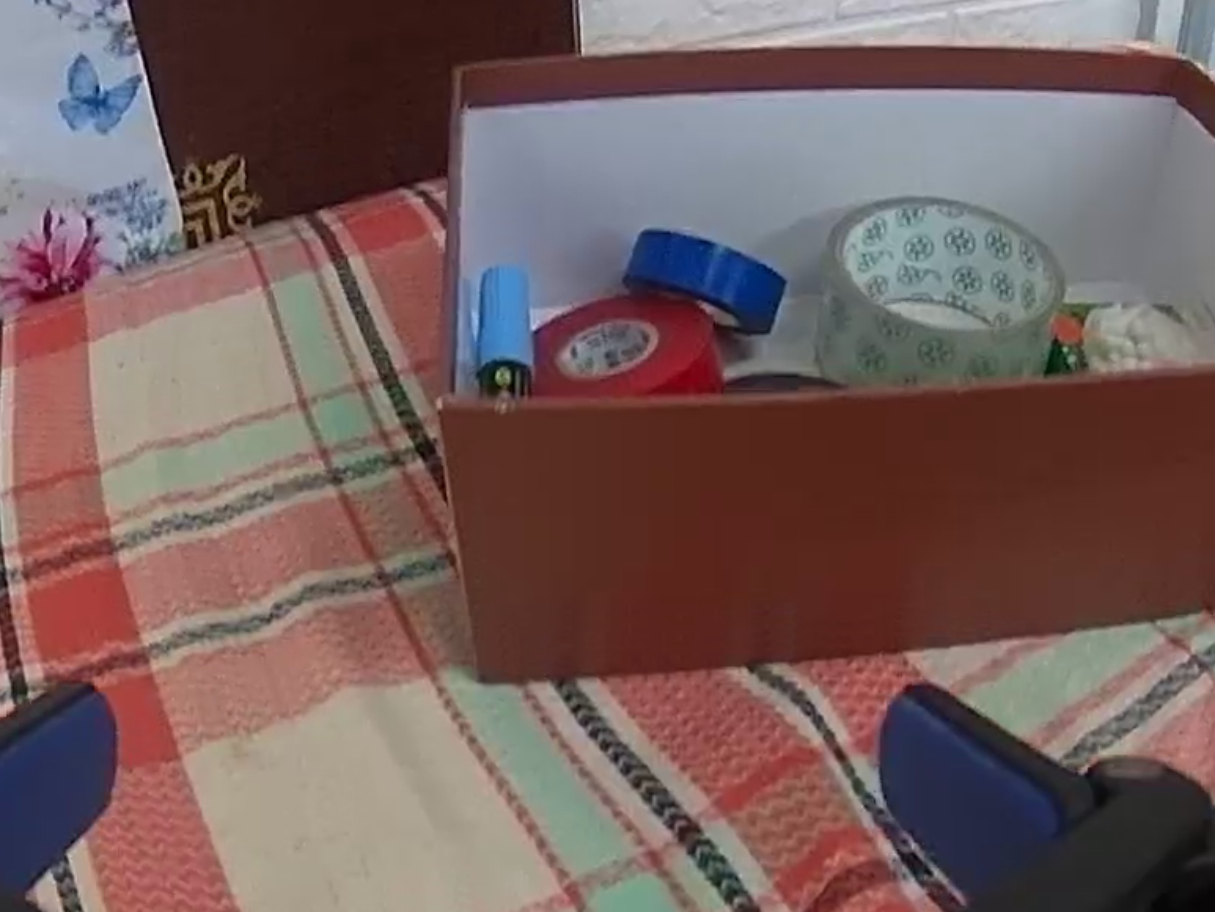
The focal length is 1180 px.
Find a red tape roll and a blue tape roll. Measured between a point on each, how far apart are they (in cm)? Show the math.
Red tape roll: pixel (621, 342), depth ≈ 38.5 cm
Blue tape roll: pixel (665, 263), depth ≈ 38.7 cm
Gap in the image plane ≈ 3.1 cm
Depth gap = 38.7 − 38.5 = 0.2 cm
Total distance = √(gap in the image plane² + depth gap²) = √(3.1² + 0.2²) = 3.1 cm
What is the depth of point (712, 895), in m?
0.26
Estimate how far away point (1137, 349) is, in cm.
30.8
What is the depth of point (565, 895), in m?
0.26
